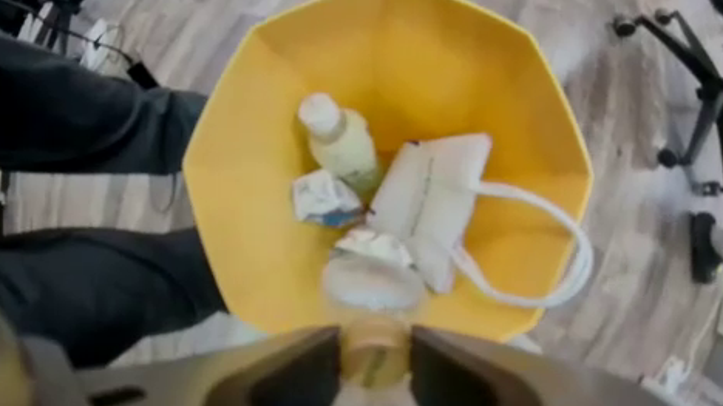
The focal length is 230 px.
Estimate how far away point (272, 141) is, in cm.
16.9
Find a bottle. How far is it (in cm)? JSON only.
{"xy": [340, 141], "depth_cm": 18.7}
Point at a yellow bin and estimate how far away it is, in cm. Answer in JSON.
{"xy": [419, 59], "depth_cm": 15.7}
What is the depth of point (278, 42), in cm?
12.4
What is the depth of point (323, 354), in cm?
8.3
